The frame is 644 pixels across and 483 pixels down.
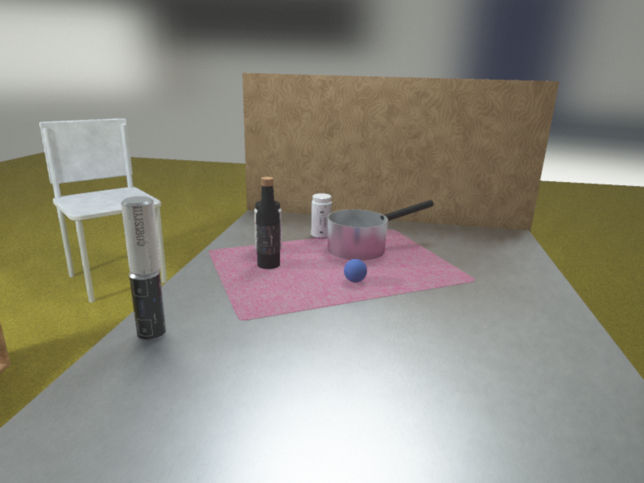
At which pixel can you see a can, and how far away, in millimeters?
(148, 306), 845 millimeters

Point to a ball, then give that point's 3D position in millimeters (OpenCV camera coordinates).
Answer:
(355,270), at (79, 70, 1100)

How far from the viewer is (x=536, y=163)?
1.486 m

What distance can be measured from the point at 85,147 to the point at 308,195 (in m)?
1.518

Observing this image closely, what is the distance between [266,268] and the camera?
119.3cm

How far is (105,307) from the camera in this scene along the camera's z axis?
229.8 centimetres

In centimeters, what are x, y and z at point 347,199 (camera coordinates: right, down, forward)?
(8.9, -14.8, 163.1)

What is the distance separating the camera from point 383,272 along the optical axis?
3.911ft

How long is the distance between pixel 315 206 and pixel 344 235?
18.1 cm

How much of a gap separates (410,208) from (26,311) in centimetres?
195.2

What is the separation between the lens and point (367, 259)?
1.267m

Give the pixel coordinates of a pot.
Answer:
[363, 237]

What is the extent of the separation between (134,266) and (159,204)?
1.720 metres

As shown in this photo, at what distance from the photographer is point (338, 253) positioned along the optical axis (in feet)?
4.186

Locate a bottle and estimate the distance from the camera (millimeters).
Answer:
(268, 228), 1155 millimeters

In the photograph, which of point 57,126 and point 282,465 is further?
point 57,126

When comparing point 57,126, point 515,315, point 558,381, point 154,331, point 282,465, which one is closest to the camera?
point 282,465

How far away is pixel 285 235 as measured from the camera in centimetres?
144.2

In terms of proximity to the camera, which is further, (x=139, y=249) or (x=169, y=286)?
(x=169, y=286)

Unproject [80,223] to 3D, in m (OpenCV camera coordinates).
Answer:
(-1.149, -0.086, 2.207)

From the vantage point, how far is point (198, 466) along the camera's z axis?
1.975 feet
